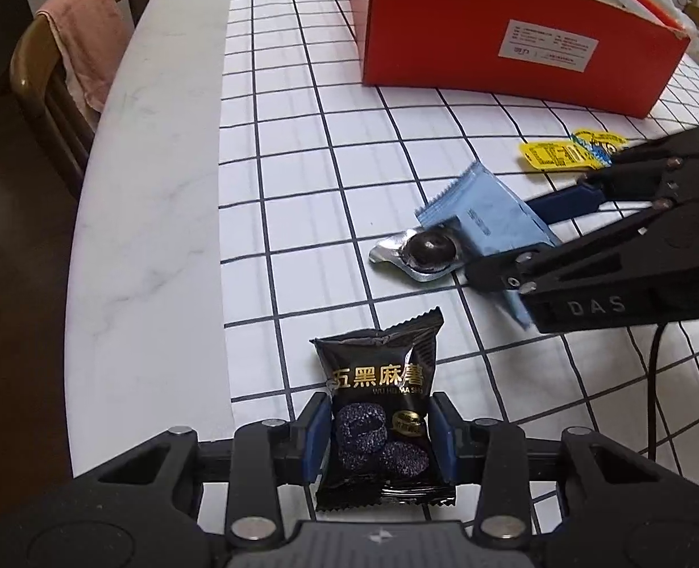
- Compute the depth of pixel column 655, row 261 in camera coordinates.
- Pixel column 655, row 261 sits about 4.0 in away.
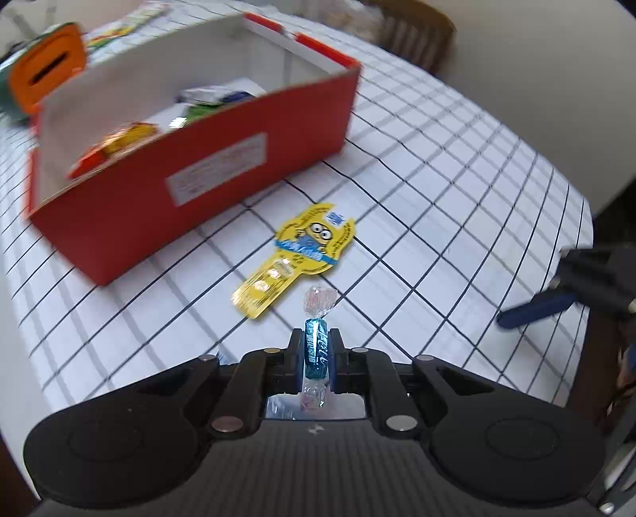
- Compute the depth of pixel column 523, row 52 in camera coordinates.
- Pixel column 523, row 52 sits about 22.6 in away.
